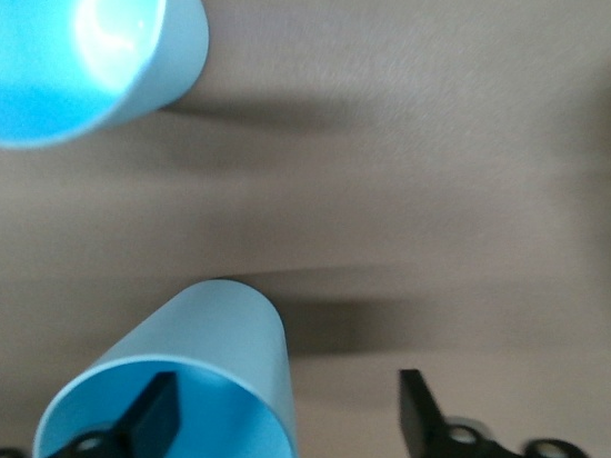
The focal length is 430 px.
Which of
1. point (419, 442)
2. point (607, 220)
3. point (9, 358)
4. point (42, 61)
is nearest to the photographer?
point (419, 442)

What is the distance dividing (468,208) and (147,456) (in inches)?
6.12

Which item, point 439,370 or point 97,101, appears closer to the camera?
point 97,101

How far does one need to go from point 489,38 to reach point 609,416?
0.199 meters

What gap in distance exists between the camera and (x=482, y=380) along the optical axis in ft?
0.699

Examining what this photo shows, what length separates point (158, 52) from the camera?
109 mm

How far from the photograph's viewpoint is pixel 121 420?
12.0 cm

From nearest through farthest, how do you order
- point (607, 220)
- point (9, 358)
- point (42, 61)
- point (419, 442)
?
1. point (419, 442)
2. point (42, 61)
3. point (607, 220)
4. point (9, 358)

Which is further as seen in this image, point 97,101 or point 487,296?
point 487,296

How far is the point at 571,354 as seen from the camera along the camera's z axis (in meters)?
0.208

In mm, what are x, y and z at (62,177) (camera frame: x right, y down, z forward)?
(-107, -23, 191)

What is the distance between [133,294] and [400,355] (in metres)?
0.131

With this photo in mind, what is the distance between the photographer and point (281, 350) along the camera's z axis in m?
0.173

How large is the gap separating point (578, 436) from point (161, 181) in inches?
9.66

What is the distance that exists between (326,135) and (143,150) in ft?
0.260

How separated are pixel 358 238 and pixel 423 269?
0.113ft

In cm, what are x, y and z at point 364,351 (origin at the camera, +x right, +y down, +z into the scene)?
(2.9, 6.0, 21.0)

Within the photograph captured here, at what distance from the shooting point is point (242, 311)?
169mm

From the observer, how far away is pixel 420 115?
0.182 m

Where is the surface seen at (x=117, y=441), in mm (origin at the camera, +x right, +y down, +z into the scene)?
(-49, 56, 114)

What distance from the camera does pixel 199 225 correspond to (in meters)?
0.195

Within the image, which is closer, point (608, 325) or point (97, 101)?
point (97, 101)

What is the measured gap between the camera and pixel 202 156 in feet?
0.616
